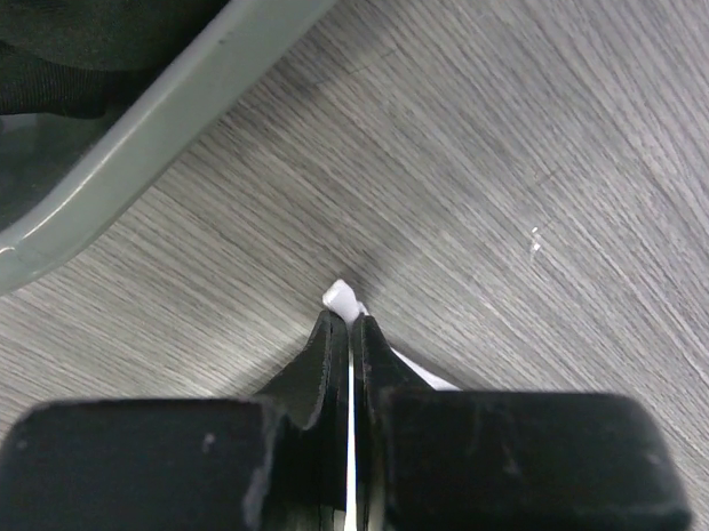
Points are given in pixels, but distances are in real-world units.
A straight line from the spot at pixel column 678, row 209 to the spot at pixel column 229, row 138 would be 15 centimeters long.
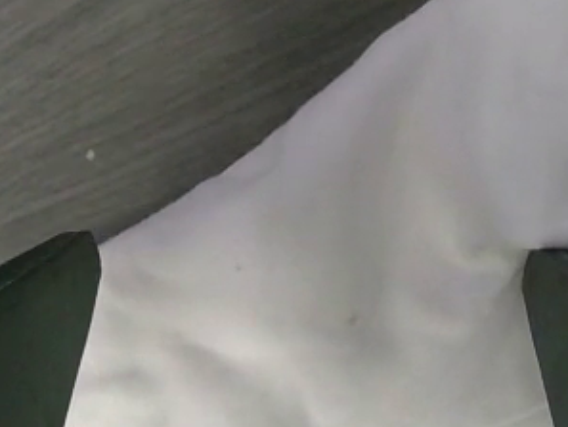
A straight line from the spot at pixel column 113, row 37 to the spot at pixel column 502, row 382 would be 12 centimeters long.
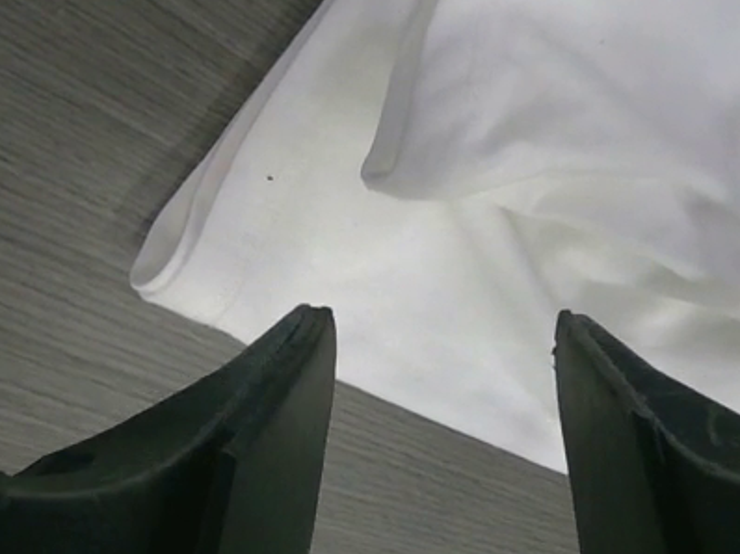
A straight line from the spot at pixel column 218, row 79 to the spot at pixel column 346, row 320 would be 8 centimeters long.
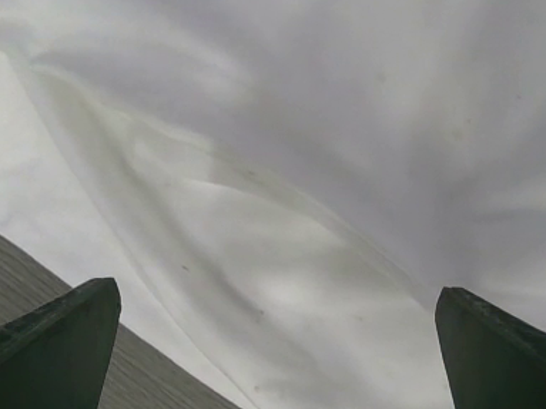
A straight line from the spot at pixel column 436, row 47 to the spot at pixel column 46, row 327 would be 14 centimeters long.
